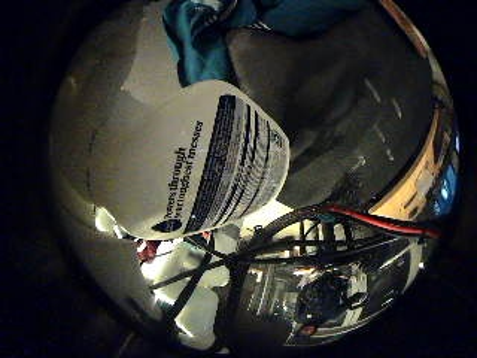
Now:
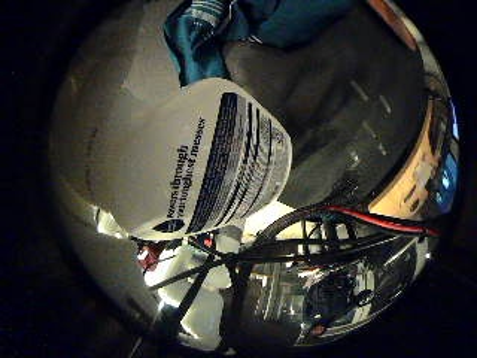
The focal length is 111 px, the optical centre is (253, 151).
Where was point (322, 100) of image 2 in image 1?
[333, 98]
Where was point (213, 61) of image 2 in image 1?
[215, 49]
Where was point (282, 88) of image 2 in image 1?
[290, 82]
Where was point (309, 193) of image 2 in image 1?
[310, 193]
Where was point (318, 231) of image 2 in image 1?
[315, 231]
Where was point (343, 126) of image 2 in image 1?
[352, 127]
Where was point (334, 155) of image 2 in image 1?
[340, 157]
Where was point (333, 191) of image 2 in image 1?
[334, 192]
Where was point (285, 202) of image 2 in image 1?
[284, 202]
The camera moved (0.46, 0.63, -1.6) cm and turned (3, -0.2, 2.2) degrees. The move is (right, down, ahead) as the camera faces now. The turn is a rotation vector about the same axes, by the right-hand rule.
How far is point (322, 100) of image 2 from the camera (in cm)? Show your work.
Match in image 1: (333, 98)
Lens distortion: too large to triangulate
Estimated depth ≈ 16.3 cm
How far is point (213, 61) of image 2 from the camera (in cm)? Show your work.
Match in image 1: (215, 49)
Lens distortion: too large to triangulate
Estimated depth ≈ 15.6 cm
